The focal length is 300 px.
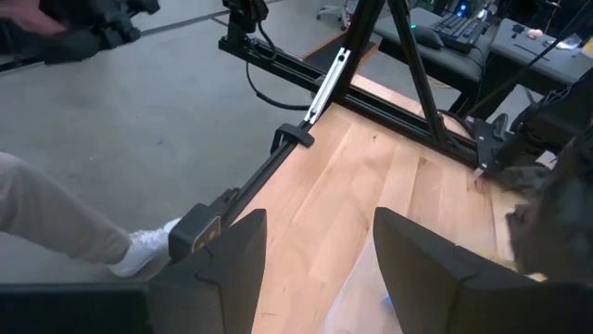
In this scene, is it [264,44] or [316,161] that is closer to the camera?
[316,161]

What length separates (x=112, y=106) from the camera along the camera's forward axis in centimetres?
172.8

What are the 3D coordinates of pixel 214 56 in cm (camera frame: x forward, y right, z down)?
(245.3, -65.2, -92.4)

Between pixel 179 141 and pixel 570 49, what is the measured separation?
1.693m

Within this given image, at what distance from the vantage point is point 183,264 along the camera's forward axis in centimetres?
6.3

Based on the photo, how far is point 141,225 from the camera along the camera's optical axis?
49.32 inches

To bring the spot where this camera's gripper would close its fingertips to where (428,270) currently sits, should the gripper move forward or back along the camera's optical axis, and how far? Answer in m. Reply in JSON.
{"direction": "back", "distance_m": 0.038}

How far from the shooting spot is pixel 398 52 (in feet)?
2.888

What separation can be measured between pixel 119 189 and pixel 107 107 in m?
0.642

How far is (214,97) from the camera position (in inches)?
80.00

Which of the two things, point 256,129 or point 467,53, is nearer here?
point 467,53

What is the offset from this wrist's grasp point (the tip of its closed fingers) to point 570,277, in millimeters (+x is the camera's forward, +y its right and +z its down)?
(107, 190, 60)

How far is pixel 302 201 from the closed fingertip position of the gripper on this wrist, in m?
0.293

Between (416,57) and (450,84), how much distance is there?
0.415 meters

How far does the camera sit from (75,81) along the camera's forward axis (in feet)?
5.929

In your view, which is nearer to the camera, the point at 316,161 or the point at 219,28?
the point at 316,161

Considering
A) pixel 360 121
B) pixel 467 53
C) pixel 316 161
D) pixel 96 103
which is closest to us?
pixel 316 161

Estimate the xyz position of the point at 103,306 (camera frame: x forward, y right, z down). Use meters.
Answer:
(0.035, -0.022, 0.016)

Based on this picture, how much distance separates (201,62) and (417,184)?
2.224 metres

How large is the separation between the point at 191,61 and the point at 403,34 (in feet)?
7.005

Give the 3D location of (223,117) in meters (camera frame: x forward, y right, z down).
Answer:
(1.907, -0.447, -0.327)

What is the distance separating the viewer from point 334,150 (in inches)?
19.70

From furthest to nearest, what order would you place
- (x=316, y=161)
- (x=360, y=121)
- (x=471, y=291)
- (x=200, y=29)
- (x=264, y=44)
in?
(x=200, y=29)
(x=264, y=44)
(x=360, y=121)
(x=316, y=161)
(x=471, y=291)

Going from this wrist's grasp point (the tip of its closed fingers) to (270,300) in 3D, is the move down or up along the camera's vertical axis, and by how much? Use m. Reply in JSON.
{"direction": "down", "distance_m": 0.111}

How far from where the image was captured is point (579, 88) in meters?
0.442

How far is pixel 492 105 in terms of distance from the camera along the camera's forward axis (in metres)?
0.792

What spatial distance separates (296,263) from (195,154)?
1400 mm
